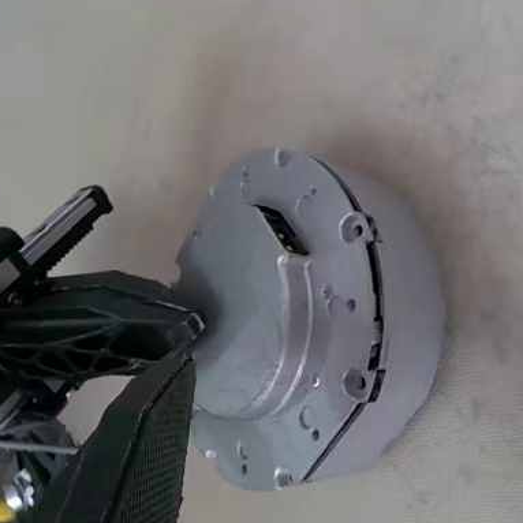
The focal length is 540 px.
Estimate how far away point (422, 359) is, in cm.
13.9
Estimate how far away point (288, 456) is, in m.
0.14
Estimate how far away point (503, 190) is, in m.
0.14
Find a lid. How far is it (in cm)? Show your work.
Pixel: (280, 335)
Edges: (298, 151), (328, 476)
Span in the image = √((328 − 298)² + (476 − 151)²) = 326 px
Actual span ≈ 8.4 cm
Distance = focal length × actual span ÷ span in the image = 540 × 8.4 ÷ 326 = 13.9 cm
